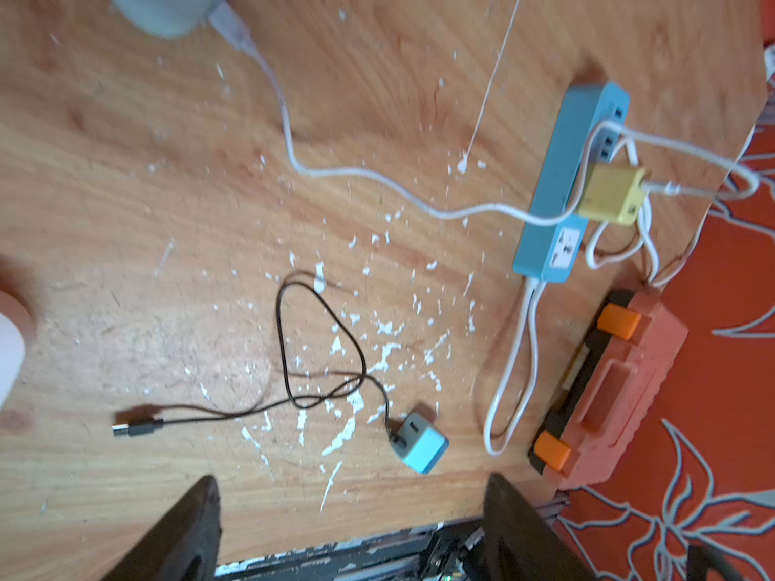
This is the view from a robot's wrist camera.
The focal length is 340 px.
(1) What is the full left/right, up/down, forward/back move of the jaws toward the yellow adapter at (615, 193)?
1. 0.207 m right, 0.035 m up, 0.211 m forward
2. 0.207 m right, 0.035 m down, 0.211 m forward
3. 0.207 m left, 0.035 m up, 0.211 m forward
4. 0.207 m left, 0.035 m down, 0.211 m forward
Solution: 1. 0.207 m right, 0.035 m up, 0.211 m forward
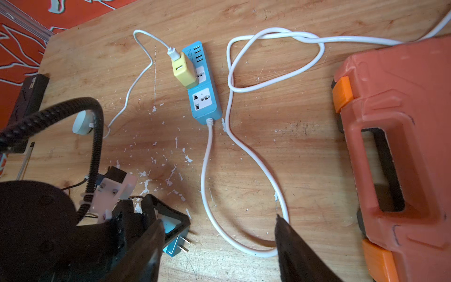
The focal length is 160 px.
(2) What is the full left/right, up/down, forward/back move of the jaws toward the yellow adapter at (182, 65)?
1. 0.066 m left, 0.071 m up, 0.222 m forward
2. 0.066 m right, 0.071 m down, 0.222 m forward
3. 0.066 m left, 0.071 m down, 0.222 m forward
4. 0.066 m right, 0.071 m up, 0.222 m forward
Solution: 1. 0.066 m left, 0.071 m up, 0.222 m forward
